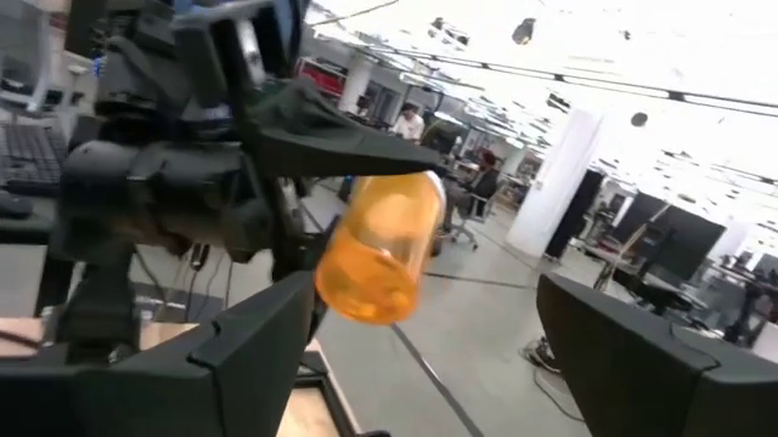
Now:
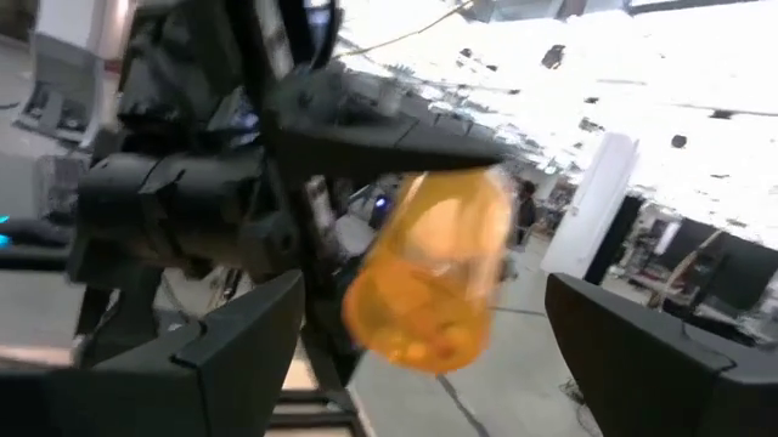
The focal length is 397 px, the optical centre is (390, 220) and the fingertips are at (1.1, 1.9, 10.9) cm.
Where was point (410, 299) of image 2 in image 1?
[364, 271]
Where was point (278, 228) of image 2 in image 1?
[256, 213]
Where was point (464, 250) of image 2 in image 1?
[407, 234]
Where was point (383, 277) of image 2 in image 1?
[344, 255]
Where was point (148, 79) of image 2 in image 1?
[125, 71]
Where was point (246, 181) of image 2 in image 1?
[227, 173]
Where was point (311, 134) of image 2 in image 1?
[285, 140]
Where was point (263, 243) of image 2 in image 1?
[243, 226]
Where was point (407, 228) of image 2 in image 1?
[362, 217]
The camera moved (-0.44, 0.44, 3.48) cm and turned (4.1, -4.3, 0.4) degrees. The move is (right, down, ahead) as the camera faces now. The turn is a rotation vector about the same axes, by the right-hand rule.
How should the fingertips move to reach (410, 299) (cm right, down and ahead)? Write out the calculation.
In image 1: (364, 271)
Lens distortion: small
Corrected for the turn = (364, 271) rotated by (-4.1, 4.3, -0.4) degrees = (394, 300)
Parallax in x = 394 − 410 = -16 px
Pixels from centre = 394 − 390 = 4 px
Depth = (focal length × move right − pixels from centre × move ahead) / parallax = (397 × (-0.44) − 4 × 3.48) / (-16) = (-174.68 − 13.92) / (-16) = -188.6 / (-16) = 11.8 cm
Right of the camera = (x − centre x) × depth / focal length = (410 − 390) × 11.8 / 397 = 0.6 cm
Down from the camera = (y − centre y) × depth / focal length = (299 − 220) × 11.8 / 397 = 2.3 cm
Offset = (right, down, depth) − fingertips = (0.6, 2.3, 11.8) − (1.1, 1.9, 10.9) = (-0.5, 0.4, 0.9) cm
Would the fingertips close on that exact spot? maybe
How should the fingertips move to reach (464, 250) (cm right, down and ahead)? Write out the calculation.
In image 1: (407, 234)
Lens distortion: small
Corrected for the turn = (407, 234) rotated by (-4.1, 4.3, -0.4) degrees = (437, 263)
Parallax in x = 437 − 464 = -27 px
Pixels from centre = 437 − 390 = 47 px
Depth = (focal length × move right − pixels from centre × move ahead) / parallax = (397 × (-0.44) − 47 × 3.48) / (-27) = (-174.68 − 163.56) / (-27) = -338.24 / (-27) = 12.5 cm
Right of the camera = (x − centre x) × depth / focal length = (464 − 390) × 12.5 / 397 = 2.3 cm
Down from the camera = (y − centre y) × depth / focal length = (250 − 220) × 12.5 / 397 = 0.9 cm
Offset = (right, down, depth) − fingertips = (2.3, 0.9, 12.5) − (1.1, 1.9, 10.9) = (1.2, -1.0, 1.6) cm
Would the fingertips close on that exact spot? no
